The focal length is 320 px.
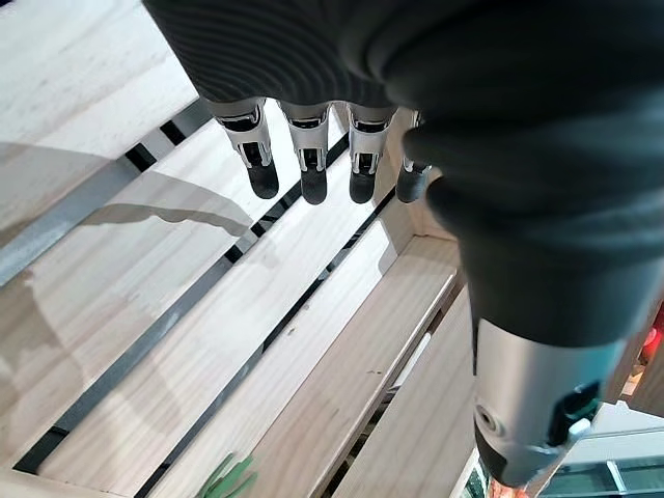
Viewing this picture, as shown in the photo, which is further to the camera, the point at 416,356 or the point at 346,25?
the point at 416,356

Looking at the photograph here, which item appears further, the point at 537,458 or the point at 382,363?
the point at 382,363

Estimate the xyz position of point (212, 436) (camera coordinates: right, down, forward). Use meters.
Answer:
(-0.100, 0.132, 0.257)

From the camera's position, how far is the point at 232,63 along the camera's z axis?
0.234ft

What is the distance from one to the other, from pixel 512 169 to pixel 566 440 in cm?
7.5

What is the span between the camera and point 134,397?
0.212m

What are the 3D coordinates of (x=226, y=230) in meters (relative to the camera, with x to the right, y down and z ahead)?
(-0.077, -0.026, 0.221)

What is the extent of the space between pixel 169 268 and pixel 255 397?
137mm

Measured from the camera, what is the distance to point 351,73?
68 mm

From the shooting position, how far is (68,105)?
0.147m

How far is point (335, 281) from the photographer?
0.305 metres

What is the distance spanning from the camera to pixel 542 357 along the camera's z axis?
0.069 m

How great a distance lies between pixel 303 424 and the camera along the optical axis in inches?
11.41

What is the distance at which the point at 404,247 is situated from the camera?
365mm

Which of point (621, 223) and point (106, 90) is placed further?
point (106, 90)

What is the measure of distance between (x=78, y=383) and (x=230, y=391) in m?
0.101

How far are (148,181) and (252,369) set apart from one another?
0.161 metres
